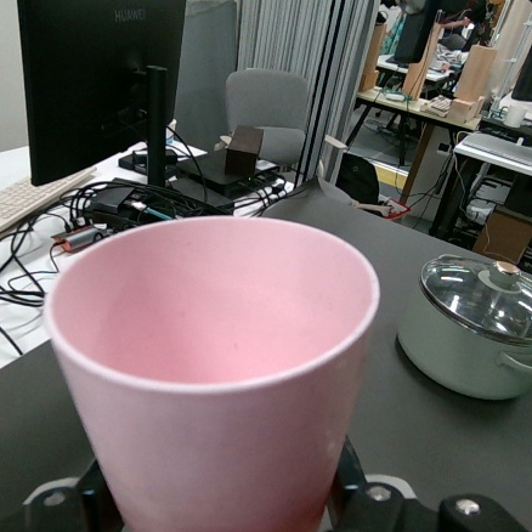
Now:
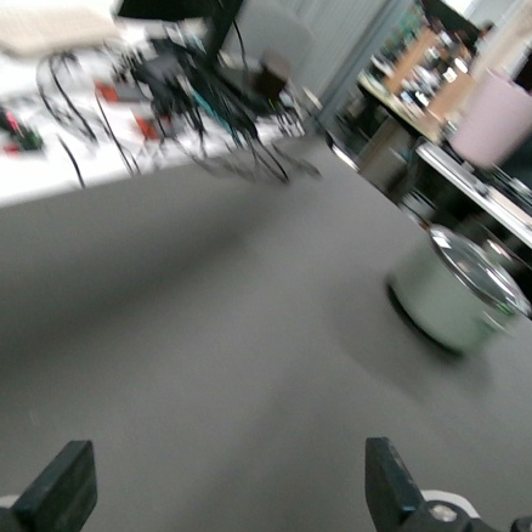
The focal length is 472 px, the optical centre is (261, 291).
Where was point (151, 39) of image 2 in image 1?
[123, 166]
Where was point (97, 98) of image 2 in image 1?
[52, 256]
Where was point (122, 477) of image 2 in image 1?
out of view
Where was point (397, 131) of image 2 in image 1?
[434, 132]
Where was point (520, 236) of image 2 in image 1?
out of view
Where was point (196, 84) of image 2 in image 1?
[151, 202]
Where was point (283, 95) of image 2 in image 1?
[260, 165]
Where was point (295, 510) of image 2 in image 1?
out of view
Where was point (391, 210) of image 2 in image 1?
[411, 240]
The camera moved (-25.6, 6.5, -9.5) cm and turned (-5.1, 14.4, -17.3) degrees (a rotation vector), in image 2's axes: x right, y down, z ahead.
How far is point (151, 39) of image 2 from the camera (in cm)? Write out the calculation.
Same point in image 1: (123, 166)
Lens distortion: small
Corrected for the turn = (123, 166) rotated by (5.1, -14.4, 17.3) degrees = (34, 44)
Shift in x = 34 - 151 = -117 px
Pixels from centre = 34 - 261 = -227 px
Depth = (focal length · move right - pixels from centre · move ahead) / shift = (472 · (-25.6) - (-227) · (-9.5)) / (-117) = (-12083.2 - 2156.5) / (-117) = -14239.7 / (-117) = 121.7 cm
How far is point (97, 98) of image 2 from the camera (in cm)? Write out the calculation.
Same point in image 1: (52, 256)
Lens distortion: small
Corrected for the turn = (52, 256) rotated by (5.1, -14.4, 17.3) degrees = (-83, 113)
Shift in x = -83 - 97 = -180 px
Pixels from centre = -83 - 261 = -344 px
Depth = (focal length · move right - pixels from centre · move ahead) / shift = (472 · (-25.6) - (-344) · (-9.5)) / (-180) = (-12083.2 - 3268) / (-180) = -15351.2 / (-180) = 85.3 cm
